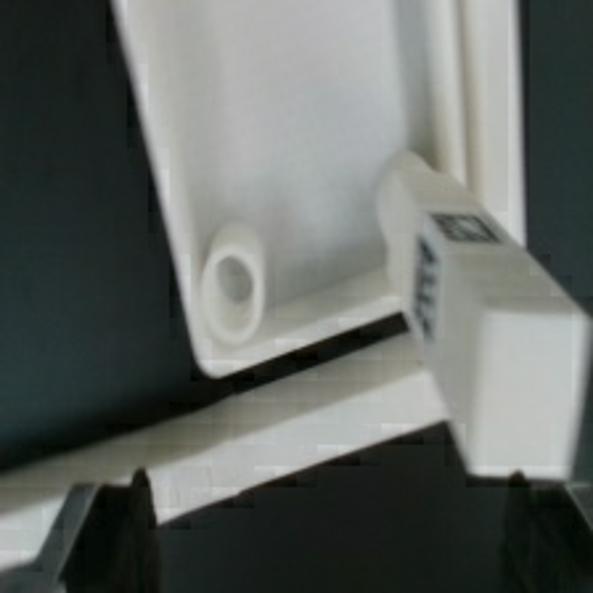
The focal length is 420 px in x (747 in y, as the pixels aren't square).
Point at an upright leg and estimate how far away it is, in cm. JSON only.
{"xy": [477, 305], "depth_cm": 12.4}
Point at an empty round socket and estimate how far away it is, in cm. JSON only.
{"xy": [234, 279], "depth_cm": 24.8}
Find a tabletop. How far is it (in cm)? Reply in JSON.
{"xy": [292, 160], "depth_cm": 23.6}
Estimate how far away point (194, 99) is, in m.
0.227
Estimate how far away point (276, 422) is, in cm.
24.4
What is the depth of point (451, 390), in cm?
14.3
